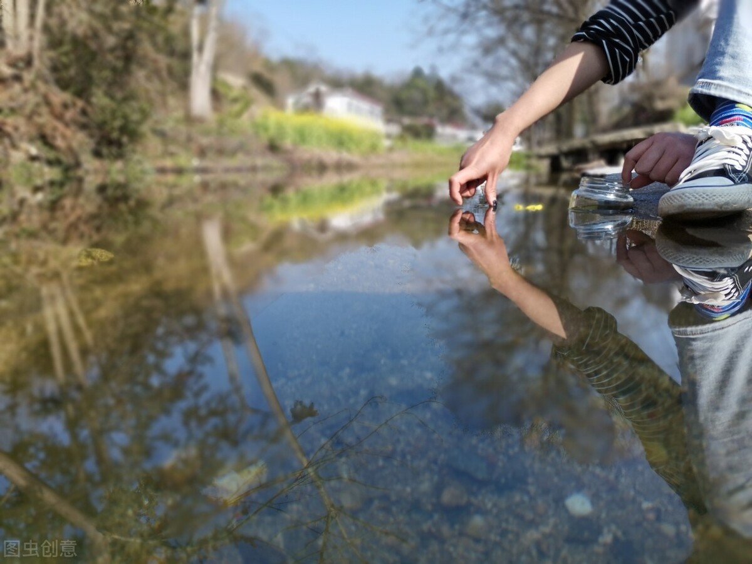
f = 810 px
(1) How far does the camera sit from the glass jar in water seen at (x=601, y=195)?
Solution: Looking through the camera, the glass jar in water seen at (x=601, y=195) is about 1.024 m away.
